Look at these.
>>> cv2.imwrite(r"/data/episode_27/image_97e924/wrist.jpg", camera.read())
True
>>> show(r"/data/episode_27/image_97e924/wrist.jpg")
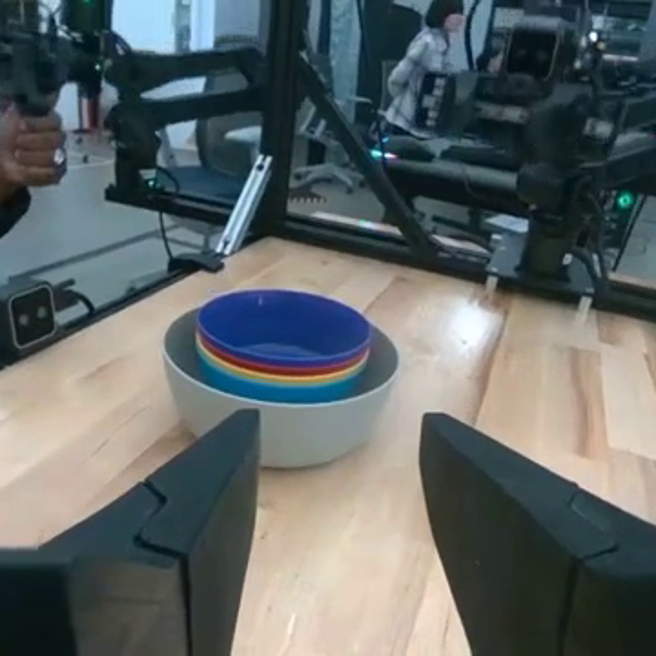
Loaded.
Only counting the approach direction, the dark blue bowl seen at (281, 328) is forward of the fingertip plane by 31.6 cm.
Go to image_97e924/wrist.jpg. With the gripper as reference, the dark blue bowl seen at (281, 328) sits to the left.
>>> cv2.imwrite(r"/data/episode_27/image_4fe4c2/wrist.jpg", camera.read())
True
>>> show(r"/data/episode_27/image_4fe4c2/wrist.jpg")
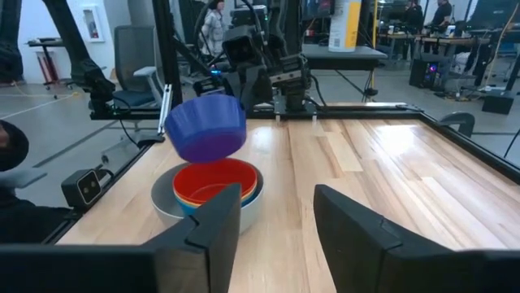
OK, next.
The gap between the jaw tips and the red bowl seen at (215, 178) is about 31.6 cm.
